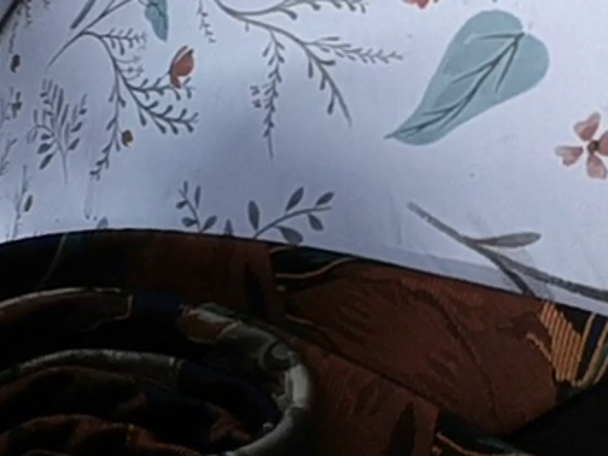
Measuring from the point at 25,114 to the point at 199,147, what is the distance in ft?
0.431

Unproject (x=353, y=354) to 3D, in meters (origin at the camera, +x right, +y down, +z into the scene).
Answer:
(0.009, 0.023, 0.106)

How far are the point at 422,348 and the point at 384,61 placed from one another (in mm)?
58

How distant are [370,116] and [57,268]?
69mm

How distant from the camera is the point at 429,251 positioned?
106 millimetres

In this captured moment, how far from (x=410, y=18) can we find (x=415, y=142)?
0.087ft

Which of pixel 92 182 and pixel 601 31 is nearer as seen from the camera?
pixel 601 31

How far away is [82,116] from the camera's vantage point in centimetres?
19.8

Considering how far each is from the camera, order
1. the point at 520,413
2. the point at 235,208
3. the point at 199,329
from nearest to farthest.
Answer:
the point at 520,413 < the point at 199,329 < the point at 235,208

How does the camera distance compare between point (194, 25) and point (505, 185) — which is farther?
point (194, 25)

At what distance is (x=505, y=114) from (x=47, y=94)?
0.625ft

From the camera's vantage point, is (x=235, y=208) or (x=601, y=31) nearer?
(x=601, y=31)

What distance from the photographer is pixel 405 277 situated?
4.08 inches

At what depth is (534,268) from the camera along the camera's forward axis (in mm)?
93

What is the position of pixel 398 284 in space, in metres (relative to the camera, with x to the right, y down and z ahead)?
(0.017, 0.010, 0.104)

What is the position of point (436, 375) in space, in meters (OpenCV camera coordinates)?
(0.022, 0.025, 0.096)

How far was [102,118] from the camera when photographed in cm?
18.9

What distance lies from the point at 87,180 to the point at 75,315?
101 mm

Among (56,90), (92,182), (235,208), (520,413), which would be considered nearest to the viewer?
(520,413)

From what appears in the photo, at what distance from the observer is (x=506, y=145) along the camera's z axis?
0.098 m

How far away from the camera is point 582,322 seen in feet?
0.275

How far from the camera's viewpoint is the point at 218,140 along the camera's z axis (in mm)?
147

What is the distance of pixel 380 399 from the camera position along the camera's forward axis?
0.097m
